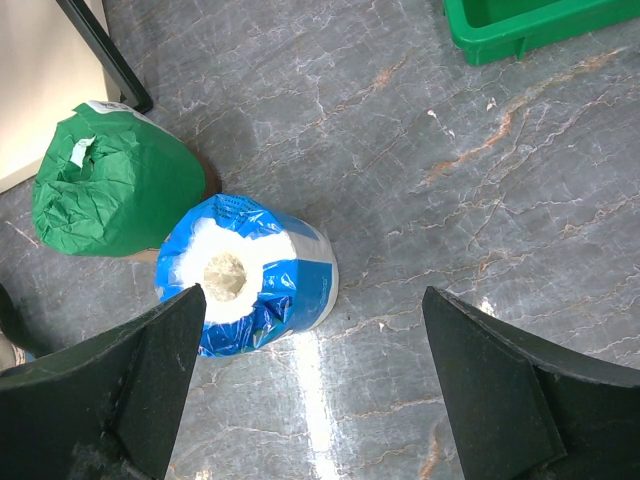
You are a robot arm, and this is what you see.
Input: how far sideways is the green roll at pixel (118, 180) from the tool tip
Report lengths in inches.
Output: 5.6 inches left
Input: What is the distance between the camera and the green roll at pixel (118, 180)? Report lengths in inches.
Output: about 11.2 inches
